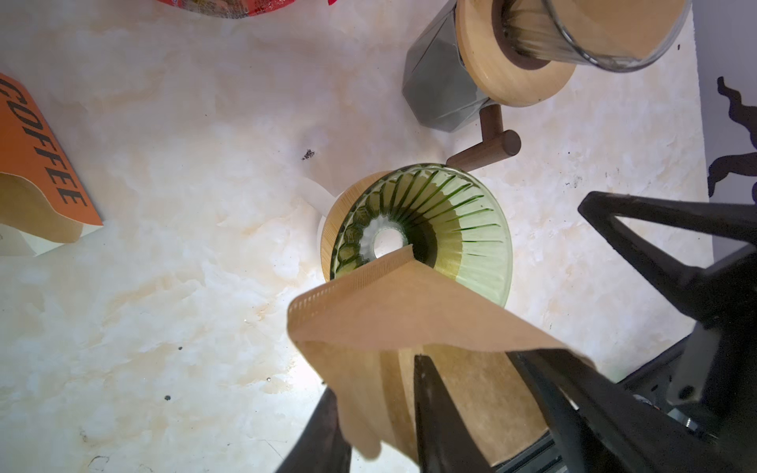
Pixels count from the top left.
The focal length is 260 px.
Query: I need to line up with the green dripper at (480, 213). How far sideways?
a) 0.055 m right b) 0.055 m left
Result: a
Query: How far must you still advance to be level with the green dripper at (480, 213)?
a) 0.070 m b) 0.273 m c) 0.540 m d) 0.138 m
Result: a
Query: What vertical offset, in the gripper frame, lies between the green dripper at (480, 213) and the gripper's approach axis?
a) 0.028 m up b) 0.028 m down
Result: a
